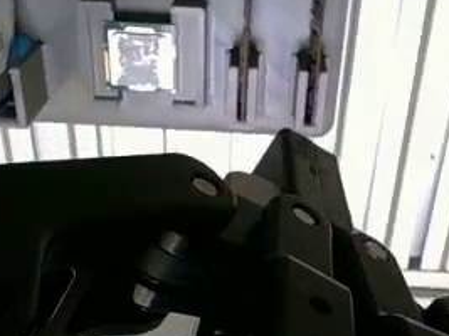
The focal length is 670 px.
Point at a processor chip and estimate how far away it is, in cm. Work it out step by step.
Location: (140, 49)
Opposite edges: (106, 57), (175, 57)
Size in pixels = 175 − 106 = 69 px
Physical size ≈ 3.6 cm
Depth = focal length × physical size ÷ size in pixels = 670 × 3.6 ÷ 69 = 35.0 cm
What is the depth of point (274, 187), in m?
0.137
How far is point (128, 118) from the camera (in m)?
0.373
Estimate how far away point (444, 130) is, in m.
0.385
